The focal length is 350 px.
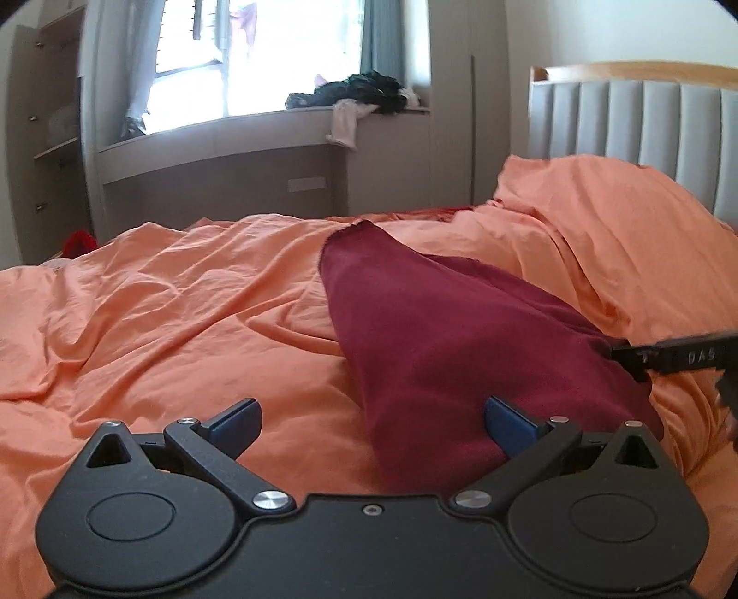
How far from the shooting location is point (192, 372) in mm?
240

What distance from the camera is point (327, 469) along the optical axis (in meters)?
0.16

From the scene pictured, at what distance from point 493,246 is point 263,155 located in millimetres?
2004

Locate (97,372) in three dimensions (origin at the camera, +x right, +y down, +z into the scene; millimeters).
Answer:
(-303, 61, 280)

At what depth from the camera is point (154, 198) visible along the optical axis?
6.042 feet

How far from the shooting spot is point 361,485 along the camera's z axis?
15.5cm

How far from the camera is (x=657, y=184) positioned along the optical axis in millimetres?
482

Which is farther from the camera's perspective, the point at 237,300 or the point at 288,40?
the point at 288,40

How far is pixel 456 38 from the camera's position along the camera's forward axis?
4.736 ft

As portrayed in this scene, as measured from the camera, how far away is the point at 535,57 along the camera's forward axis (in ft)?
4.42

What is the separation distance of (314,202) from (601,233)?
2004 millimetres

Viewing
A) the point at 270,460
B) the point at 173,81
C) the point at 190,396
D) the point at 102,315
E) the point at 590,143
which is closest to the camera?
the point at 270,460

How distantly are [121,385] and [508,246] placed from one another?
47.3 cm

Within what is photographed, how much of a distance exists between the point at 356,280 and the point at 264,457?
0.14 m

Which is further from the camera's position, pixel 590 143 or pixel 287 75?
pixel 287 75

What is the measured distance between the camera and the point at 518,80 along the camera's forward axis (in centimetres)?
154.8

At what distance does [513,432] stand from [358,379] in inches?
3.98

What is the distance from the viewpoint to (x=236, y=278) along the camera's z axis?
0.44 metres

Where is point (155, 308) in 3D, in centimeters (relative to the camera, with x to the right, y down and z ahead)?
(-28.6, -1.0, 38.1)

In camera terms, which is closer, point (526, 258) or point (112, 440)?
point (112, 440)

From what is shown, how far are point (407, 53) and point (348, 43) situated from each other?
498 millimetres

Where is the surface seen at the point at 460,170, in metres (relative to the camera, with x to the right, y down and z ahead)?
(0.488, -0.843, 1.821)

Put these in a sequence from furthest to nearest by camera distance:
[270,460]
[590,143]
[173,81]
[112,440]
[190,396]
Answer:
[173,81] → [590,143] → [190,396] → [270,460] → [112,440]
